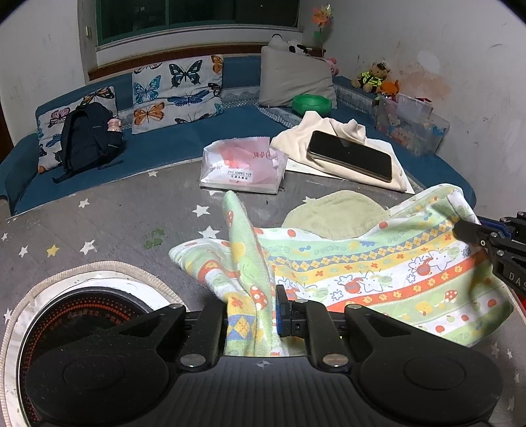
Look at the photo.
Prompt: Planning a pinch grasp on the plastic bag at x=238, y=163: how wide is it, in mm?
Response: 78mm

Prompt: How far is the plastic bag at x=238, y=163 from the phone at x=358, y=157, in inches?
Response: 8.7in

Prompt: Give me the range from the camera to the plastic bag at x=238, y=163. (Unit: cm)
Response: 34.3cm

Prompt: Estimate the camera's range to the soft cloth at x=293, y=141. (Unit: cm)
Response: 43.3cm

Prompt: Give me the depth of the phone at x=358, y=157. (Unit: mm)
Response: 405mm

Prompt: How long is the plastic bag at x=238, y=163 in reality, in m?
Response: 0.124m

